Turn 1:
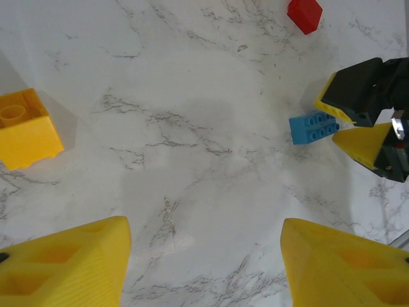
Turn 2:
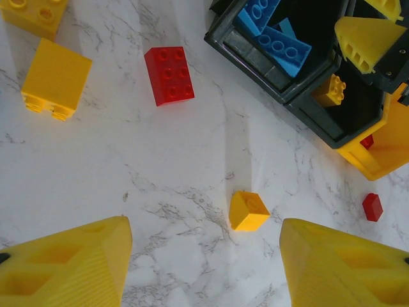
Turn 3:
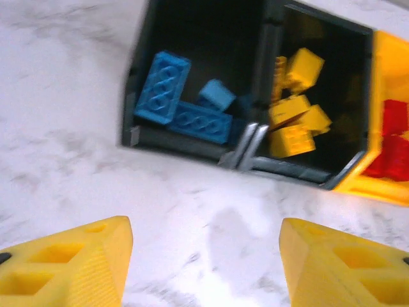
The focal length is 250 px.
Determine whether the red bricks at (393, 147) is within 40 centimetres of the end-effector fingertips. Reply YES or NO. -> YES
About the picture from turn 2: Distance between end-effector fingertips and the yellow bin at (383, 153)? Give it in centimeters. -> approximately 42.2 centimetres
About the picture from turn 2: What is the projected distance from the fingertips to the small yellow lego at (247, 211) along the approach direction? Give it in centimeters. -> approximately 12.4 centimetres
